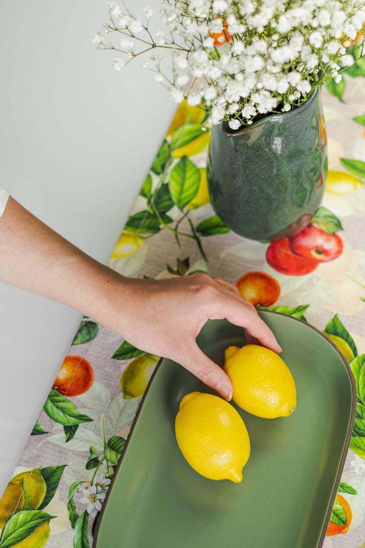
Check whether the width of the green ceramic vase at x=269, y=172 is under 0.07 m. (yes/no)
No
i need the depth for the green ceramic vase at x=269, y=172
Roughly 58.2 cm
